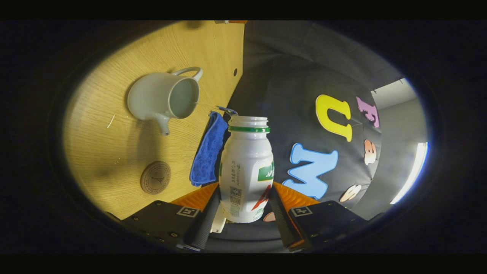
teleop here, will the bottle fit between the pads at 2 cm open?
No
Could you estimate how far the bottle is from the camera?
Around 10 cm
